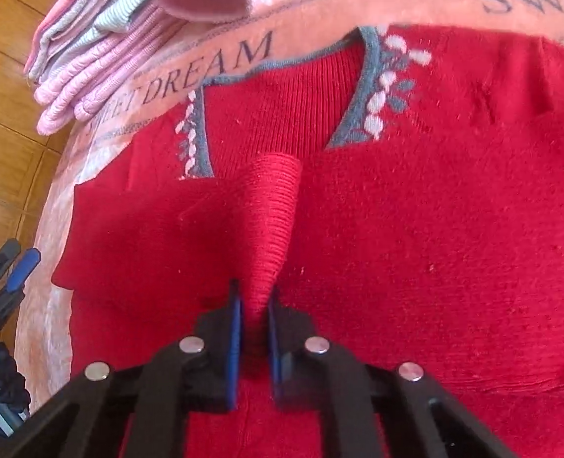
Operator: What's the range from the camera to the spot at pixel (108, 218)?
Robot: 25 centimeters.
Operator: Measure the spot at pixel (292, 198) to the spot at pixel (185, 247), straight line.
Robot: 9 centimeters.
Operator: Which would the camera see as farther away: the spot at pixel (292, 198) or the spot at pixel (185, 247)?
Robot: The spot at pixel (185, 247).
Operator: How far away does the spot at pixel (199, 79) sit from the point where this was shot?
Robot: 28 centimeters.
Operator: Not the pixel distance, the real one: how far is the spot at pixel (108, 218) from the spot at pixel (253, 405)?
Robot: 21 centimeters.
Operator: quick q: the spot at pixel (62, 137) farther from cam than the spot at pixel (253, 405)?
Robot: Yes.
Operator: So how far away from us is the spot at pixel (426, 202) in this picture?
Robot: 12 centimeters.
